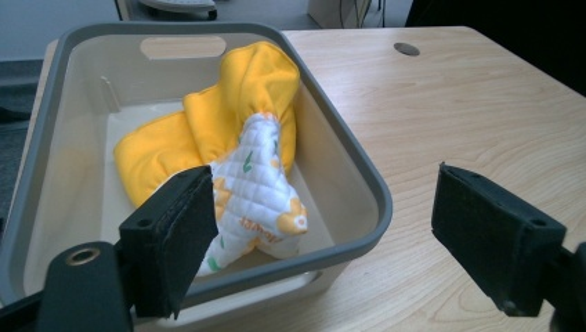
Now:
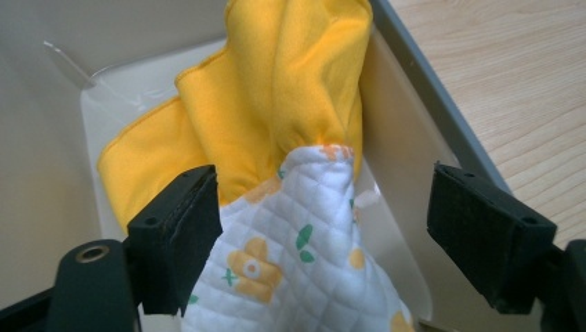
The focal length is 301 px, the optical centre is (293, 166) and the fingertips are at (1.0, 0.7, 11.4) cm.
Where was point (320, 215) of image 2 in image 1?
[257, 144]
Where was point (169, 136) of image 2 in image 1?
[171, 132]
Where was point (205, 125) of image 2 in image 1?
[197, 121]
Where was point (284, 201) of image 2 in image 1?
[239, 150]
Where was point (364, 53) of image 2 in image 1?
[293, 90]
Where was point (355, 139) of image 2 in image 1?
[289, 144]
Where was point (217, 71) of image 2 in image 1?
[210, 96]
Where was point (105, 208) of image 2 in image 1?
[111, 177]
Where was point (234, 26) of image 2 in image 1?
[224, 68]
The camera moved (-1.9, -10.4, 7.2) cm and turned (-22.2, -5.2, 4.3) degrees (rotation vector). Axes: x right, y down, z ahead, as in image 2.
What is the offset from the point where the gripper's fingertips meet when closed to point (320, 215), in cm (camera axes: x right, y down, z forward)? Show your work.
Same point in image 1: (257, 144)
Lens distortion: small
With the camera's turn undone = (257, 144) rotated by (22.2, 5.2, -4.3) degrees = (276, 20)
Parallax in y = 20 - 215 = -195 px
Pixels from centre = 20 - 166 = -146 px
Depth = (focal length × move down - pixels from centre × move ahead) / parallax = (301 × (-10.4) - (-146) × 7.2) / (-195) = (-3130.4 - (-1051.2)) / (-195) = -2079.2 / (-195) = 10.7 cm
Right of the camera = (x - centre x) × depth / focal length = (320 - 293) × 10.7 / 301 = 1.0 cm
Down from the camera = (y - centre y) × depth / focal length = (215 - 166) × 10.7 / 301 = 1.7 cm
From the fingertips = (right, down, depth) - fingertips = (1.0, 1.7, 10.7) - (1.0, 0.7, 11.4) = (0.0, 1.0, -0.7) cm
Would closing now pinch that exact spot? yes
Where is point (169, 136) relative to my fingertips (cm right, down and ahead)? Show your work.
Same point in image 1: (171, 132)
Lens distortion: small
With the camera's turn undone = (171, 132) rotated by (22.2, 5.2, -4.3) degrees = (182, 15)
Parallax in y = 15 - 136 = -121 px
Pixels from centre = 15 - 166 = -151 px
Depth = (focal length × move down - pixels from centre × move ahead) / parallax = (301 × (-10.4) - (-151) × 7.2) / (-121) = (-3130.4 - (-1087.2)) / (-121) = -2043.2 / (-121) = 16.9 cm
Right of the camera = (x - centre x) × depth / focal length = (169 - 293) × 16.9 / 301 = -7.0 cm
Down from the camera = (y - centre y) × depth / focal length = (136 - 166) × 16.9 / 301 = -1.7 cm
From the fingertips = (right, down, depth) - fingertips = (-7.0, -1.7, 16.9) - (1.0, 0.7, 11.4) = (-8.0, -2.4, 5.5) cm
Would closing now pinch that exact spot? no
